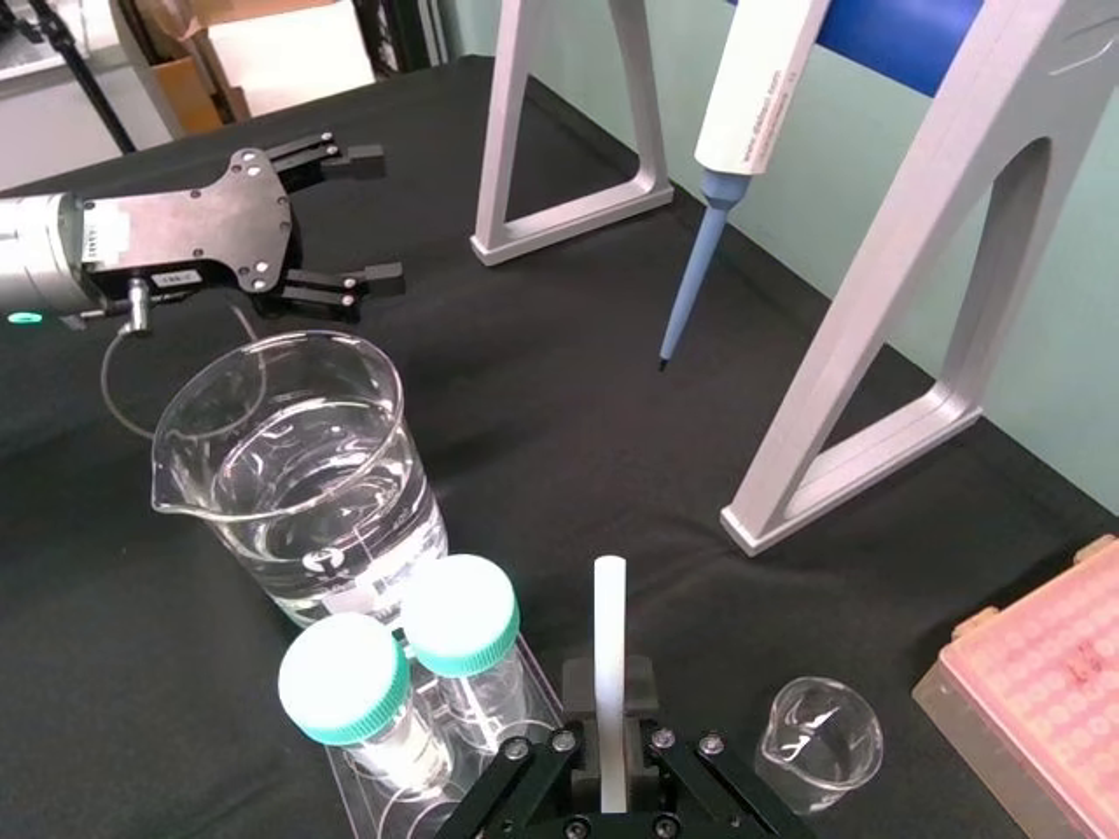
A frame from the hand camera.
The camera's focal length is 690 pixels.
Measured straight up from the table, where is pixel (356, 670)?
approximately 123 millimeters
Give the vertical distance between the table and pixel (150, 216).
approximately 126 millimeters
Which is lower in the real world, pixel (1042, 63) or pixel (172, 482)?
pixel (172, 482)
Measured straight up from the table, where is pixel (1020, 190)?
approximately 162 millimeters
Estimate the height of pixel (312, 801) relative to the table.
approximately 0 millimeters
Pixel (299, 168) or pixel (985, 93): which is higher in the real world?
pixel (985, 93)
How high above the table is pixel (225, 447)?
approximately 94 millimeters
